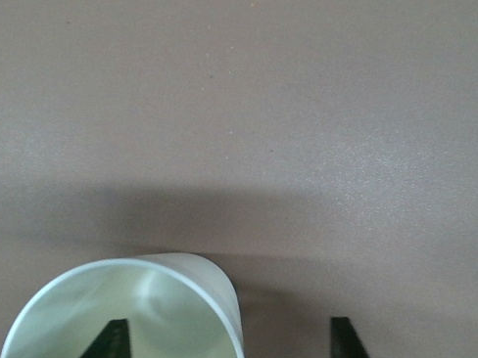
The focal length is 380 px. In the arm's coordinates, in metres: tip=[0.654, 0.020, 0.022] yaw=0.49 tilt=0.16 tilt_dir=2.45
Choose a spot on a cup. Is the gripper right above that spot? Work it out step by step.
Cup: at (175, 297)
Going straight down, the gripper lands at: (234, 315)
Offset right in the picture ~ -0.031 m
Offset up in the picture ~ 0.006 m
Picture right, in the arm's axes = (cos(yaw), sin(yaw)) = (cos(0.49), sin(0.49)) = (0.882, 0.471)
Picture up, in the arm's axes = (-sin(yaw), cos(yaw)) = (-0.471, 0.882)
Move = offset right * picture right + offset up * picture up = -0.031 * (0.882, 0.471) + 0.006 * (-0.471, 0.882) = (-0.030, -0.009) m
Target = tip + move = (0.654, 0.020) + (-0.030, -0.009) = (0.624, 0.011) m
Distance to move = sqrt((-0.030)**2 + (-0.009)**2) = 0.031 m
Lined up (within 0.02 m)? 0.031 >= 0.02, so no
